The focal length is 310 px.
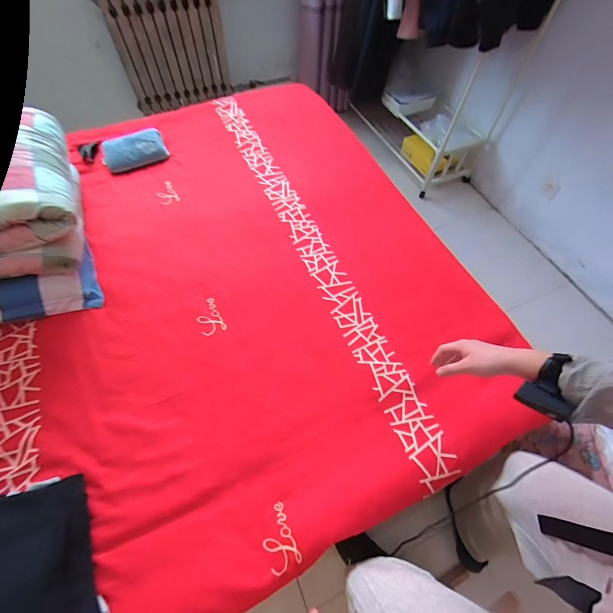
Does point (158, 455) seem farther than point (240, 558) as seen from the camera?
Yes

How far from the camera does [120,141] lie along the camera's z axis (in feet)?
4.139

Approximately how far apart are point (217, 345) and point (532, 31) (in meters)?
2.455

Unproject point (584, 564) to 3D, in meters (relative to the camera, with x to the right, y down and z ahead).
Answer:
(0.473, 0.439, 0.520)

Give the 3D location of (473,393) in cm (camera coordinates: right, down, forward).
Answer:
(46.5, 24.1, 85.1)

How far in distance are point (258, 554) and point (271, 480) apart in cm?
14.3

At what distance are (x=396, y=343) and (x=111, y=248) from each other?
1.031 meters

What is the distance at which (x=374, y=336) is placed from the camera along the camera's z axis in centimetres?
95.2

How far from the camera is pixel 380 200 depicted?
1319 millimetres

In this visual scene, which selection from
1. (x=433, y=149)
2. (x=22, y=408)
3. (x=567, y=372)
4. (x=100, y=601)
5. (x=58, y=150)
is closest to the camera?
(x=567, y=372)

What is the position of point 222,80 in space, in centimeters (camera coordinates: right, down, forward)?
(-52.4, -141.3, 191.7)

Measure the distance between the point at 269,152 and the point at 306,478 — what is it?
129.3cm

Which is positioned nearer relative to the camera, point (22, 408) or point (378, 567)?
point (378, 567)

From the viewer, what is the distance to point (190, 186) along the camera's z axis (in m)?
1.235

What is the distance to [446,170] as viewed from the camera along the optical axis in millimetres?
2264

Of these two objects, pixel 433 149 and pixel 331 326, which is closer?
pixel 331 326

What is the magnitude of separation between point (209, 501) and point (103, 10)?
2.153 meters

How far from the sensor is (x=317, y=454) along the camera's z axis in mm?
771

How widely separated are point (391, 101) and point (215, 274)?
208.1cm

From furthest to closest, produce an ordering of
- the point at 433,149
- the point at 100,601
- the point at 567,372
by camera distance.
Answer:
1. the point at 433,149
2. the point at 100,601
3. the point at 567,372

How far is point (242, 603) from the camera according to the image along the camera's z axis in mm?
642

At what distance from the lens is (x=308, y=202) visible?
4.438 ft

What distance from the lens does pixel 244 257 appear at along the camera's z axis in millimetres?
1085
